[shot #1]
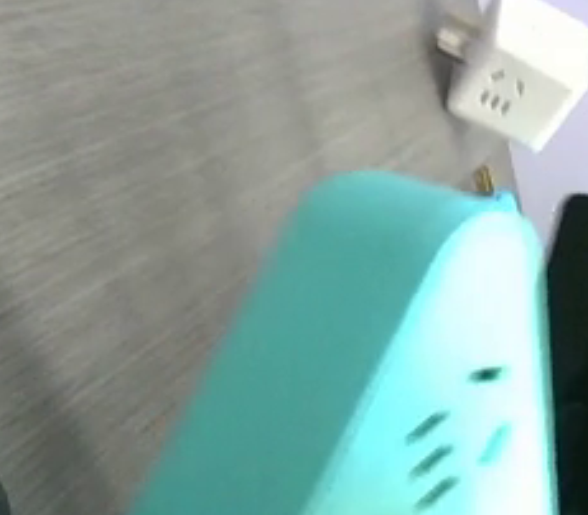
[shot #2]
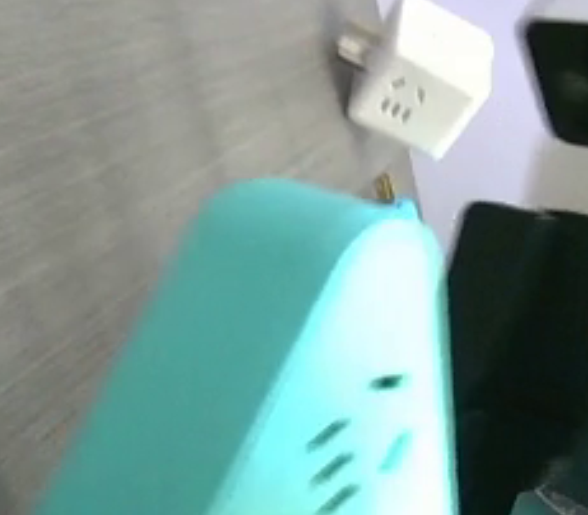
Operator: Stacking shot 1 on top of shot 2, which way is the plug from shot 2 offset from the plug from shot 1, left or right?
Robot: left
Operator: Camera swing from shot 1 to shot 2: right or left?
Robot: right
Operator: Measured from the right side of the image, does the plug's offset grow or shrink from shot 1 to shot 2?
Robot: grow
